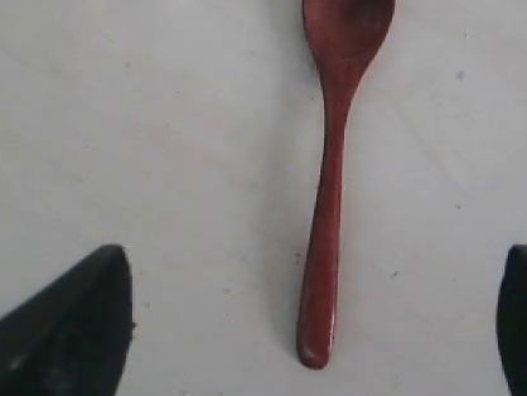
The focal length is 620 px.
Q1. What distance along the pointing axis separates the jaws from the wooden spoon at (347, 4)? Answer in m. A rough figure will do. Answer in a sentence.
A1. It's 0.17 meters.

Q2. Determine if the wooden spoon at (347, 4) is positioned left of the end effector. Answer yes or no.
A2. no

